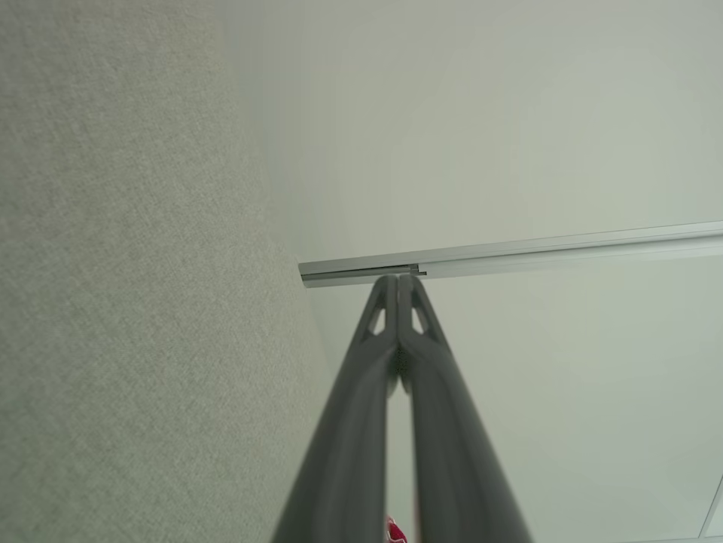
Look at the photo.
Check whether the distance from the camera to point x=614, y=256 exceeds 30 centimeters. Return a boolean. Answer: True
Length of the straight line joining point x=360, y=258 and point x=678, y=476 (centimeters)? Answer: 103.2 centimeters.
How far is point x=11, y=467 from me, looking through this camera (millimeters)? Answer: 149 millimeters.
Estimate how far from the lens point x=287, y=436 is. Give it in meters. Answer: 0.350 meters.
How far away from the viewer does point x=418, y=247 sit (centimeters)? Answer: 72.8 centimeters.
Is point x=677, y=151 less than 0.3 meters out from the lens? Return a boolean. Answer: False
